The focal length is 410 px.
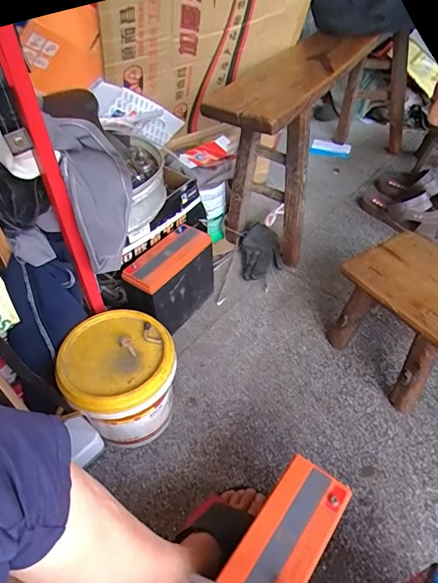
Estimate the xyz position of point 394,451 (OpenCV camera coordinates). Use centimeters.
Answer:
(29.0, 26.5, 67.8)

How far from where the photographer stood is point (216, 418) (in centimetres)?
72.5

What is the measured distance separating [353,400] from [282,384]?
129 millimetres

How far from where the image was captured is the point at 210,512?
56.9cm

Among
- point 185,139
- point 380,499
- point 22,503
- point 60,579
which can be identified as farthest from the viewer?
point 185,139

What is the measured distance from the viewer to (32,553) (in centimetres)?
30.6

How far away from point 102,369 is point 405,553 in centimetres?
50.4

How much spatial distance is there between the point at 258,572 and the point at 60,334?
0.425 meters

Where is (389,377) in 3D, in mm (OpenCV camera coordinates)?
(323, 163, 780)

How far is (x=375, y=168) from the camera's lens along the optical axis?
54.91 inches

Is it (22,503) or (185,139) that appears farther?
(185,139)

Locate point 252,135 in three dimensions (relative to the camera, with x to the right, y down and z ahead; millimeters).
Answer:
(72, -332, 873)

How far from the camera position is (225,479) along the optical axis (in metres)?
0.650

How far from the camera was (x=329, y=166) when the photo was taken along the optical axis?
137.5 centimetres

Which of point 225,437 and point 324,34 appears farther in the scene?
point 324,34

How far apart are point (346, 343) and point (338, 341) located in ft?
0.063

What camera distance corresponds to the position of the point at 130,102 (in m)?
0.848

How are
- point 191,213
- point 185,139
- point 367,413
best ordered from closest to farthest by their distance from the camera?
1. point 367,413
2. point 191,213
3. point 185,139

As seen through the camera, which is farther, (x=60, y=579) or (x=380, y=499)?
(x=380, y=499)

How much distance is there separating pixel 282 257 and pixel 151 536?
70.4cm

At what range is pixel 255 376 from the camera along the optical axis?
784 mm

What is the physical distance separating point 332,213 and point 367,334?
45.6 centimetres

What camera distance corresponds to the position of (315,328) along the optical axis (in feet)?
2.842
